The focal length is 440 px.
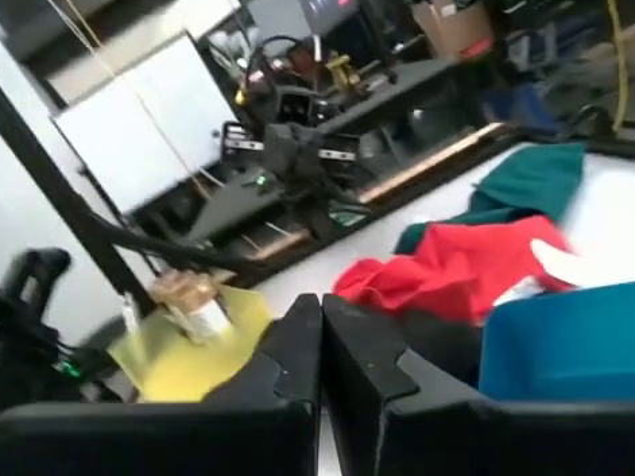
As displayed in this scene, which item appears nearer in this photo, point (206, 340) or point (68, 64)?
point (206, 340)

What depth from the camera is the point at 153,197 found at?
339.1 centimetres

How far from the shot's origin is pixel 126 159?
3274 millimetres

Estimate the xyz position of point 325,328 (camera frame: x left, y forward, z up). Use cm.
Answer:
(-0.1, 8.8, -1.8)

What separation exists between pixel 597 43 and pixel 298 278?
3.709 meters

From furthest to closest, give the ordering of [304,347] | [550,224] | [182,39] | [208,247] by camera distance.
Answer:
[182,39]
[208,247]
[550,224]
[304,347]

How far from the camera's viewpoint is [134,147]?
128.37 inches

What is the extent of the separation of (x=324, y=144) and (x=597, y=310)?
15.16 inches

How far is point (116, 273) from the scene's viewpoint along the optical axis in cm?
77.3

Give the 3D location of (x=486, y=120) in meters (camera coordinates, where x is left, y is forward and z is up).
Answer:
(-1.080, 2.921, 0.759)

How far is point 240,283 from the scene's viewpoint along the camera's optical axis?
2.645 feet

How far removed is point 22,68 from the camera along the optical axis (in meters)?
3.224

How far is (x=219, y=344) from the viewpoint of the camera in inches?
22.27

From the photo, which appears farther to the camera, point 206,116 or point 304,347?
point 206,116

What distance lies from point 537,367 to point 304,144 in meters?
0.339

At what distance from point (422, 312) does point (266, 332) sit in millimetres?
229

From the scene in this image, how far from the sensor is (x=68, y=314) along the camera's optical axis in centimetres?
296.4

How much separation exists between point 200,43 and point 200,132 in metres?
0.718

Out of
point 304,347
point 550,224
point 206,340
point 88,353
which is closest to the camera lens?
point 304,347

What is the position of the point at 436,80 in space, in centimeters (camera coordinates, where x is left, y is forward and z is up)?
(-27.4, 104.8, 36.9)

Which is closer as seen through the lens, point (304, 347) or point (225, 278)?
point (304, 347)

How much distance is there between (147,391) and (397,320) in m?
0.426

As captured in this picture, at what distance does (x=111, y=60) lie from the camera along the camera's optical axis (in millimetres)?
3392
